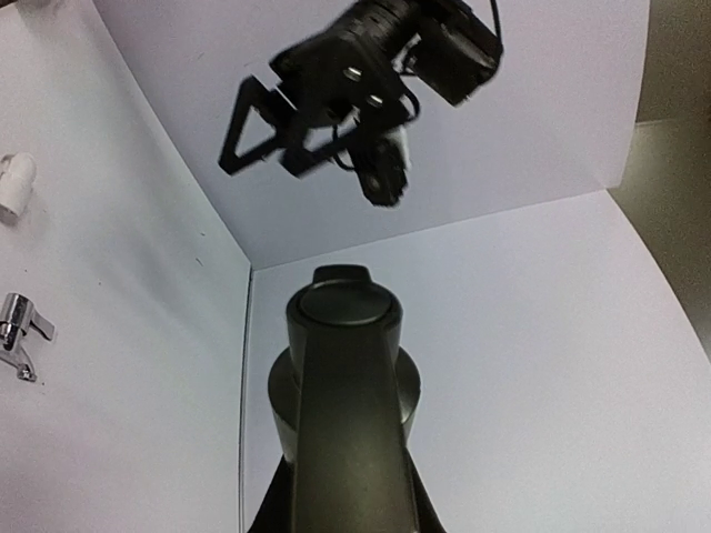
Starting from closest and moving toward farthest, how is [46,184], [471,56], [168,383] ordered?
1. [471,56]
2. [46,184]
3. [168,383]

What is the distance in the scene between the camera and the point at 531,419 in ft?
1.859

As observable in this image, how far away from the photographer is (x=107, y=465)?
1.040 feet

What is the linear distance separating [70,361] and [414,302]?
0.632 meters

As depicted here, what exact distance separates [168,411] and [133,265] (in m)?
0.203

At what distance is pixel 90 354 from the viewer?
13.73 inches

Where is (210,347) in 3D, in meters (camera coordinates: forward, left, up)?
(0.623, 0.236, -0.137)

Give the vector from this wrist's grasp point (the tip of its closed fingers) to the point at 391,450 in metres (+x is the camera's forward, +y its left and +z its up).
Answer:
(-0.047, -0.004, 0.027)

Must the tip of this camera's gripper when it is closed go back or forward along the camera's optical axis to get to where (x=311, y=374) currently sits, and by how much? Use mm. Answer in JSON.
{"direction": "back", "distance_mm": 38}

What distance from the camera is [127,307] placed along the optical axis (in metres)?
0.433

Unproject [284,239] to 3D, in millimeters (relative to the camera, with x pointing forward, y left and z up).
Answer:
(870, 143, 64)

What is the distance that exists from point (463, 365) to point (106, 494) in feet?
1.962

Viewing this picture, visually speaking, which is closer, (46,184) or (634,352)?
(46,184)

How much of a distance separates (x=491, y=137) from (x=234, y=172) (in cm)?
60.7

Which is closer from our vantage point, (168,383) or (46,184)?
(46,184)

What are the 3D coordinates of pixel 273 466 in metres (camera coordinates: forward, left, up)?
(0.608, 0.130, -0.353)

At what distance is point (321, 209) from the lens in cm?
82.6

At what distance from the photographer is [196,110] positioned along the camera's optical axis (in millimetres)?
607

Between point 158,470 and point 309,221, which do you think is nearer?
point 158,470

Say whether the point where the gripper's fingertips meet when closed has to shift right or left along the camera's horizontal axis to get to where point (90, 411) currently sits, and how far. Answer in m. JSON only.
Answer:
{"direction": "left", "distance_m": 0.274}

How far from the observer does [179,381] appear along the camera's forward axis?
0.504 m

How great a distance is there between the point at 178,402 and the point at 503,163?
0.765 meters

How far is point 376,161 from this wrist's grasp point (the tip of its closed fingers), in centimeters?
23.4

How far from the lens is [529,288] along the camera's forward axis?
727 millimetres

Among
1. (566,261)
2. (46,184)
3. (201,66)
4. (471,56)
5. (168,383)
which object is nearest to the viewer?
(471,56)

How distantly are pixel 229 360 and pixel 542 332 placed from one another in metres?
0.592

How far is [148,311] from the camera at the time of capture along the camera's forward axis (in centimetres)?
47.7
